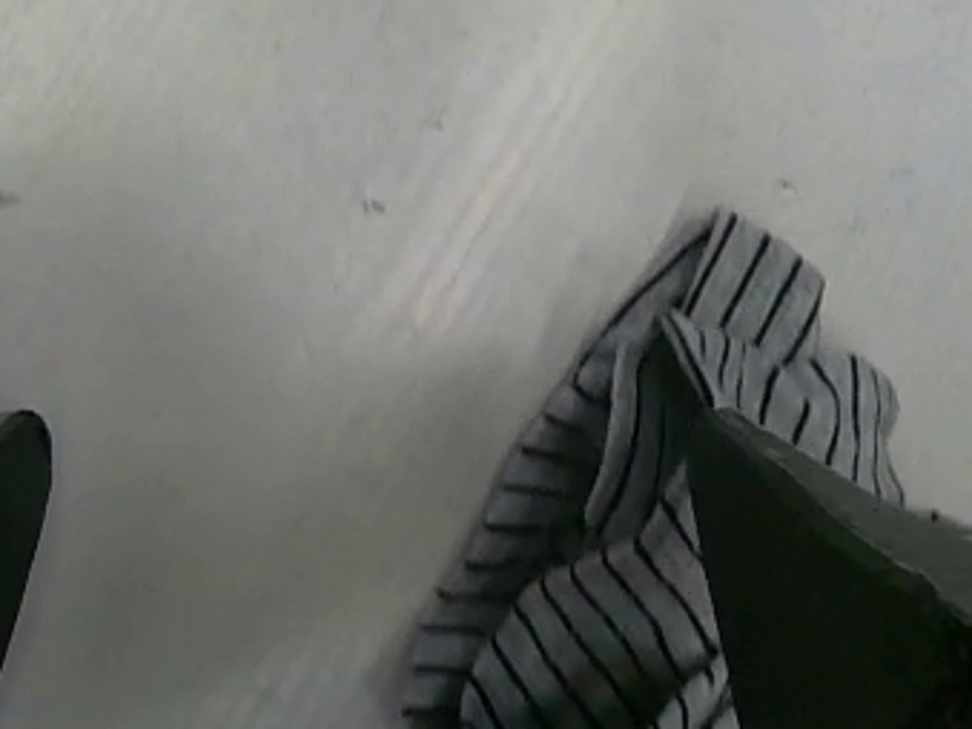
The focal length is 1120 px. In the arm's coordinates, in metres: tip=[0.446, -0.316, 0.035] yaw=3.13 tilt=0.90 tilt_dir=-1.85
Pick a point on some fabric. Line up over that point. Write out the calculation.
Fabric: pixel (569, 693)
Spot straight below the gripper: (334, 411)
Gap right in the image ≈ 0.031 m
Gap up in the image ≈ -0.042 m
Image right, in the arm's axes = (cos(yaw), sin(yaw)) = (cos(3.13), sin(3.13)) = (-1.000, 0.012)
Image up, in the arm's axes = (-sin(yaw), cos(yaw)) = (-0.012, -1.000)
Move = gap right × image right + gap up × image up = 0.031 × (-1.000, 0.012) + (-0.042) × (-0.012, -1.000) = (-0.030, 0.042) m
Target = tip + move = (0.446, -0.316) + (-0.030, 0.042) = (0.416, -0.274) m
Length of the move = √((-0.030)² + 0.042²) = 0.052 m
Lined up to begin with (within 0.02 m)? 0.052 ≥ 0.02, so no
